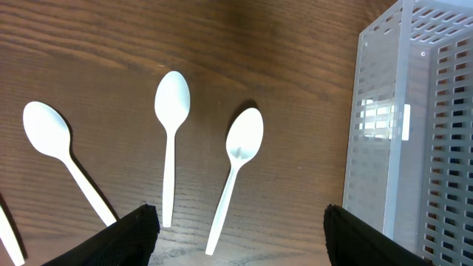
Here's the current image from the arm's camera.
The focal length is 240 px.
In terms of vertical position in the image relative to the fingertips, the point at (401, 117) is further up.
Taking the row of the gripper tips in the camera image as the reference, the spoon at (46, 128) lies above it.
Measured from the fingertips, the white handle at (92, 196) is 0.219 metres away.
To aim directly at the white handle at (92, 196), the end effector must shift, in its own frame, down.
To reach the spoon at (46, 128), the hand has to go left.
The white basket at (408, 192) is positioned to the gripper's right.
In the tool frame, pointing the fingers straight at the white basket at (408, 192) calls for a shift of 0.215 metres right and 0.127 metres down.
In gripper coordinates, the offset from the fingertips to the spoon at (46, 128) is 0.197 metres left, 0.031 metres down and 0.151 metres forward.
